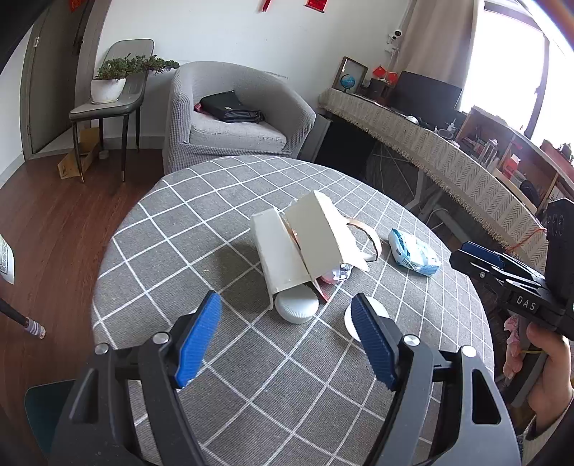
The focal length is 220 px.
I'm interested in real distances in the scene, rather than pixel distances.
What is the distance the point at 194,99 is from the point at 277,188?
1.159 meters

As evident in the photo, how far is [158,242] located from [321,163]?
5.099 feet

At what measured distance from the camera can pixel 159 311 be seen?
0.121 meters

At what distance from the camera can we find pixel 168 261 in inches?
5.93

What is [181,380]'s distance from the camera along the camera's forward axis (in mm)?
58

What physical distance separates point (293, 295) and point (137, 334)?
110 millimetres

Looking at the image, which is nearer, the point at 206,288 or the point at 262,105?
the point at 206,288

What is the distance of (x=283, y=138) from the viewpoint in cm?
103.0

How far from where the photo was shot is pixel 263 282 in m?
0.167

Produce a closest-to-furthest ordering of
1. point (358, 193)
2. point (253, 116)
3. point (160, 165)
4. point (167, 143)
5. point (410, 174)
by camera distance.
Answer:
1. point (358, 193)
2. point (167, 143)
3. point (253, 116)
4. point (160, 165)
5. point (410, 174)

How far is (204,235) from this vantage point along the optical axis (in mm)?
182

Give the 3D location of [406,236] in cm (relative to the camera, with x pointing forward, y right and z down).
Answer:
(26.2, 16.1, -0.2)

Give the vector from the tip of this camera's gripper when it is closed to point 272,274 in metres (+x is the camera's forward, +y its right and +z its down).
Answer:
(0.009, -0.008, -0.012)

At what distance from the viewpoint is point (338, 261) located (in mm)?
129

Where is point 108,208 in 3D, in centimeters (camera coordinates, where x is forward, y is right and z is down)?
(79.4, -83.7, -13.7)

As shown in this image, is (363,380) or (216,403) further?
(363,380)

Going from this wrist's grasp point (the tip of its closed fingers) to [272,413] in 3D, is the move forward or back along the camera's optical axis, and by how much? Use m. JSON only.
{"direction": "back", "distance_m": 0.034}

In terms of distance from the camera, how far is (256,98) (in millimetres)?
1126

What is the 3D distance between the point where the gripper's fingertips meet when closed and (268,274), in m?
0.018

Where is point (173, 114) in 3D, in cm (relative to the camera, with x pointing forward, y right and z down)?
(69.3, -44.2, -48.6)

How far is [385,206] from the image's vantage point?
363 millimetres

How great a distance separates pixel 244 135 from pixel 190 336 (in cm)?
99.2

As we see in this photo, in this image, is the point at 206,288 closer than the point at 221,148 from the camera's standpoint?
Yes

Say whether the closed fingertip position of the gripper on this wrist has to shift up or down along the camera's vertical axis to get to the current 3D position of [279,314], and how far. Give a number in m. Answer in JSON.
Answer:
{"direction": "down", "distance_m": 0.020}

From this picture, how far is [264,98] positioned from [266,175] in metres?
1.094

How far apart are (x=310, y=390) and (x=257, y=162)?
0.970ft

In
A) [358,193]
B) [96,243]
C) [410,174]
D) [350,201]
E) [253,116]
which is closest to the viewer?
[350,201]
